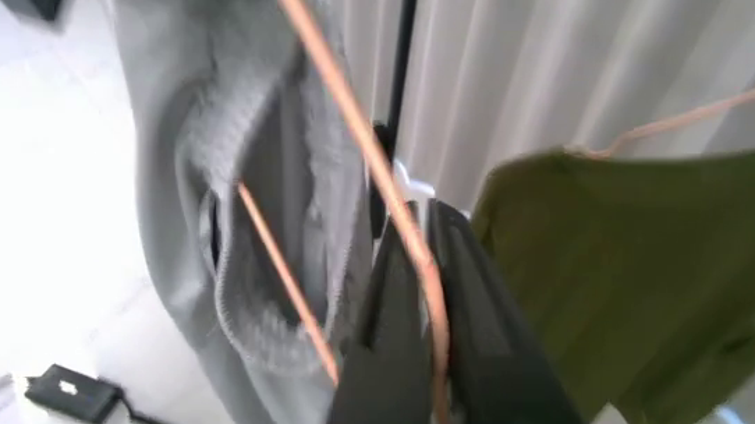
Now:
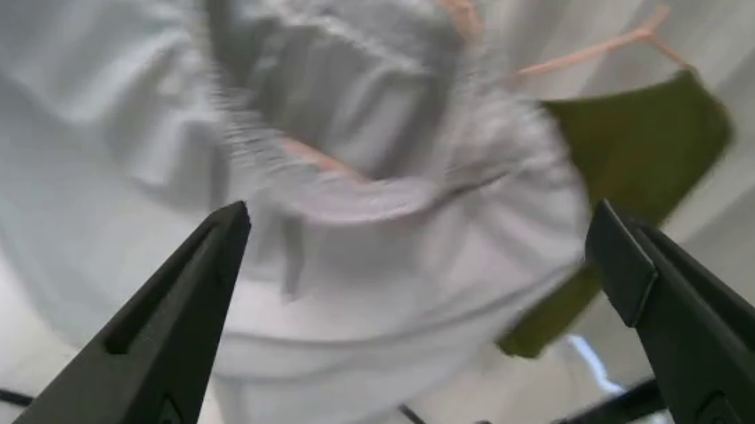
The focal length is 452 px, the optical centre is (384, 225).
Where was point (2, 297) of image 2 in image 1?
[166, 339]
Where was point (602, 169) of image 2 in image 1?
[737, 229]
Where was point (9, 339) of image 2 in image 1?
[169, 376]
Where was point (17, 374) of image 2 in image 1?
[174, 407]
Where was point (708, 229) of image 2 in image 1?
out of view
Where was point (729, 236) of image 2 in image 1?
out of view
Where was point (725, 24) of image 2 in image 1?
out of view
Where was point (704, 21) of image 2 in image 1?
out of view
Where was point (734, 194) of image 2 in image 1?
out of view
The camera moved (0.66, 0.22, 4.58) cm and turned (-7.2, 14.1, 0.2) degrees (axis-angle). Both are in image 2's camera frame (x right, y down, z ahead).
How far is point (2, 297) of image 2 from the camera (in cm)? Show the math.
In image 1: (166, 339)
Lens distortion: too large to triangulate
Depth ≈ 105.6 cm
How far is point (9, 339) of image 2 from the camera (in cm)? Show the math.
In image 1: (169, 376)
Lens distortion: too large to triangulate
Depth ≈ 100.9 cm
